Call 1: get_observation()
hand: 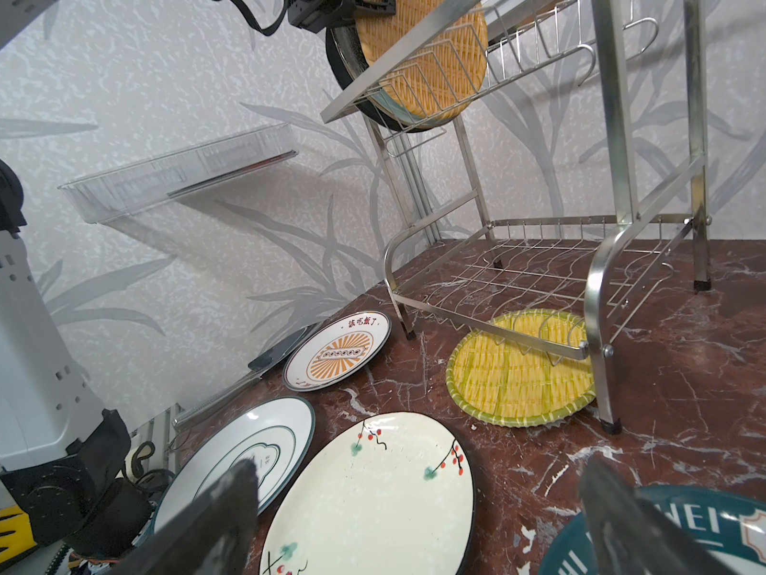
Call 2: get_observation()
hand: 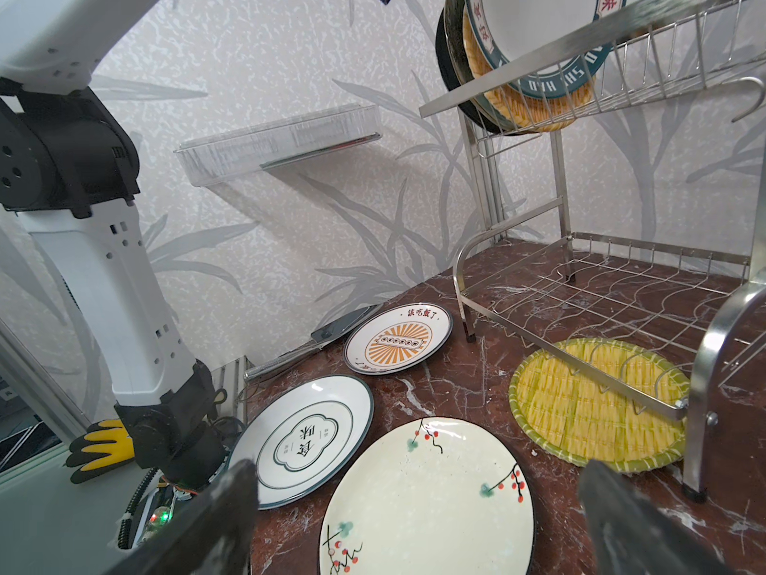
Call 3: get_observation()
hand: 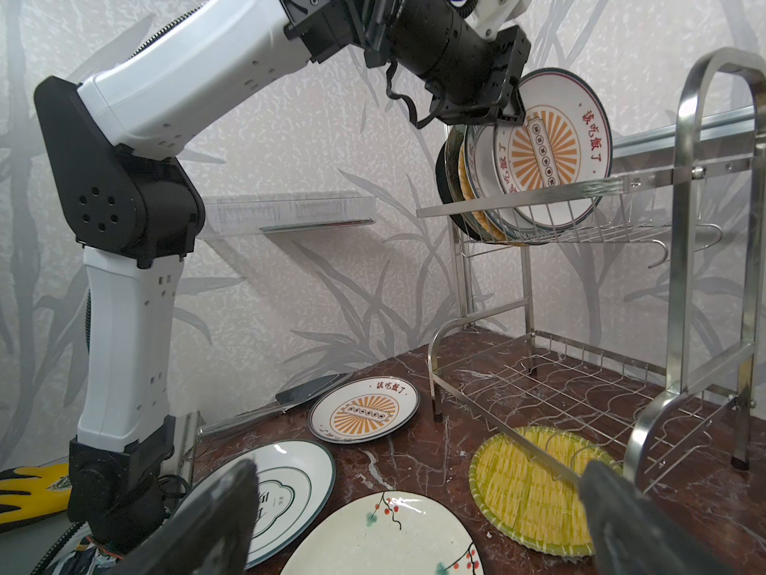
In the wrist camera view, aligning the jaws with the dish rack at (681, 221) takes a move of 21.4 cm right and 1.8 cm up.
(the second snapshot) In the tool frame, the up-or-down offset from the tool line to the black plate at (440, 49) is 14.9 cm up.
